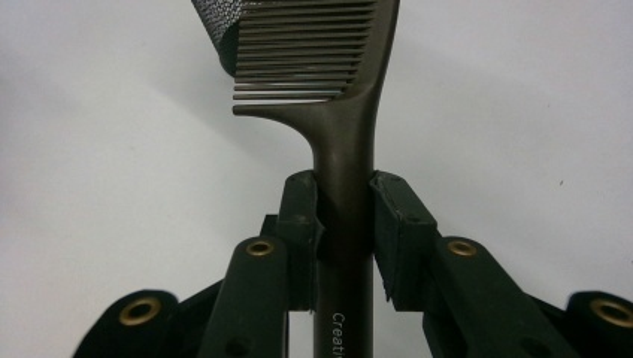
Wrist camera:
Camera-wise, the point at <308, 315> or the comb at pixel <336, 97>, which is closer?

the comb at pixel <336, 97>

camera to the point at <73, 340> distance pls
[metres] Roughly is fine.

about 0.17m

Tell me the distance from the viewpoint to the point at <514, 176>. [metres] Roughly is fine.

about 0.18m

